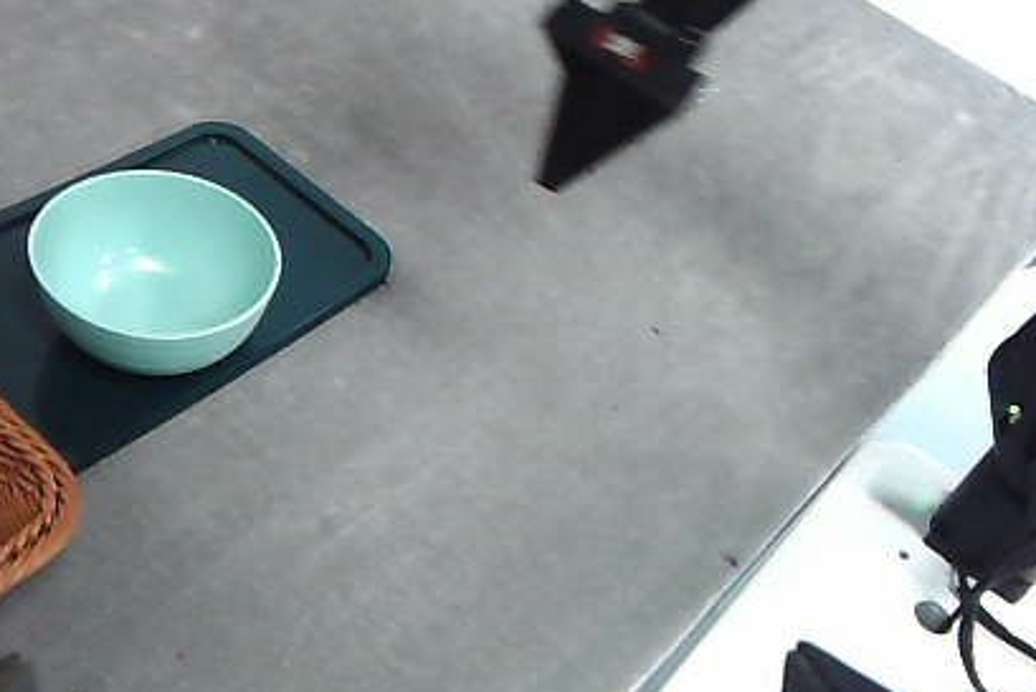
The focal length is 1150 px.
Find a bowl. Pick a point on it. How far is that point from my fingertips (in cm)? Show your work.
Where the fingertips would meet: at (423, 681), depth ≈ 12.3 cm
Bowl: at (155, 264), depth ≈ 62.6 cm
Ahead = object depth - fingertip depth = 62.6 - 12.3 = 50.3 cm
Right of the fingertips ≈ -14.2 cm
Down from the fingertips ≈ -10.6 cm
Distance = sqrt(ahead^2 + right^2 + down^2) = sqrt(50.3^2 + (-14.2)^2 + (-10.6)^2) = 53.3 cm
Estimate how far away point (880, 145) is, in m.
0.883
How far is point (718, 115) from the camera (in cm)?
86.6
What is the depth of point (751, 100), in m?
0.889
